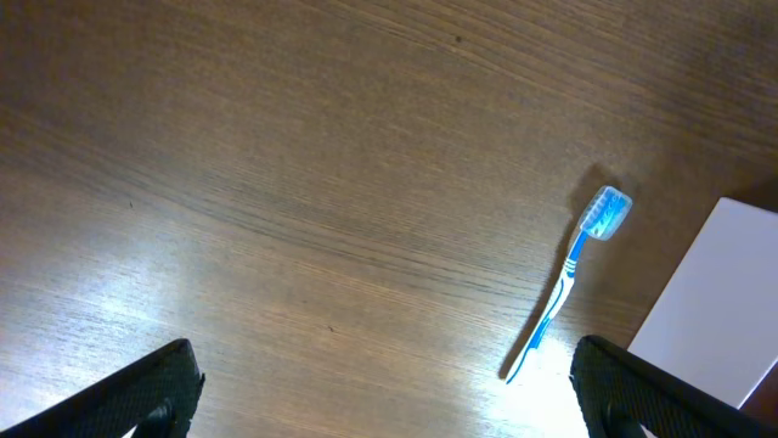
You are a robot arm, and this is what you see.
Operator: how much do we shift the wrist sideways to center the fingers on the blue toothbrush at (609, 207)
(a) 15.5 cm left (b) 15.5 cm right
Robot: b
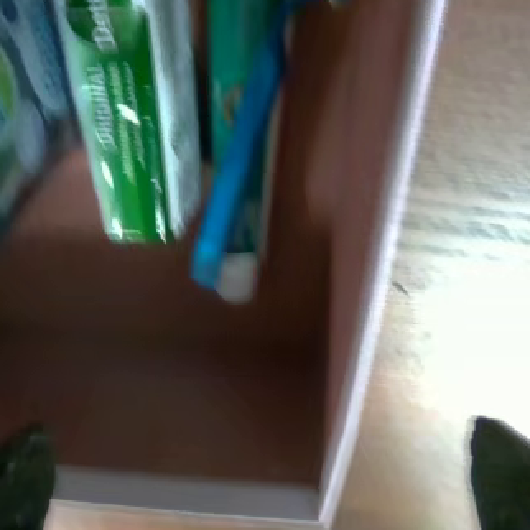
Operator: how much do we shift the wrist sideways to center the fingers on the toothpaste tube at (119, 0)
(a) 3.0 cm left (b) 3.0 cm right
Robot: a
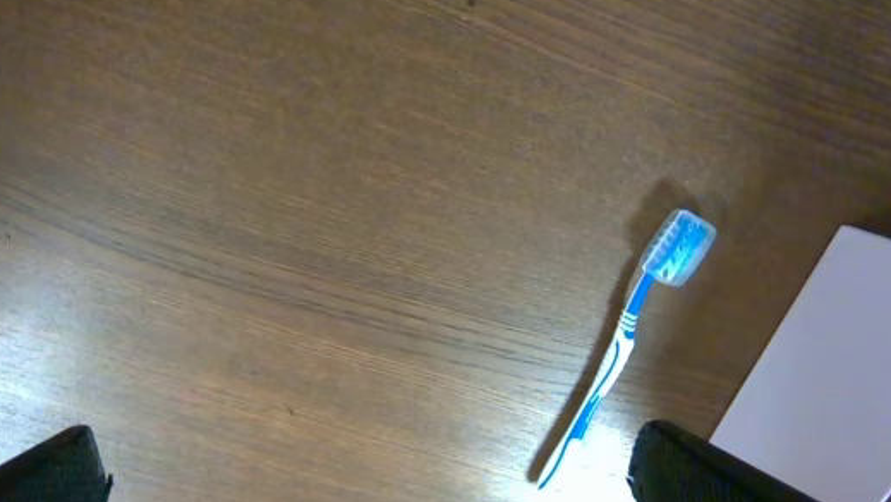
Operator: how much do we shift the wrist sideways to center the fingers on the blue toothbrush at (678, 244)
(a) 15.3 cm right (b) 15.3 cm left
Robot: a
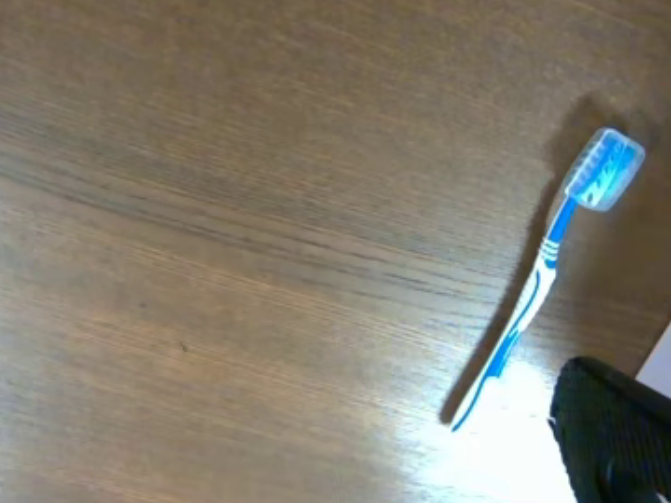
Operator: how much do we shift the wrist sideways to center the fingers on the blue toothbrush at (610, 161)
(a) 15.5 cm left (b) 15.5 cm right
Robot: b
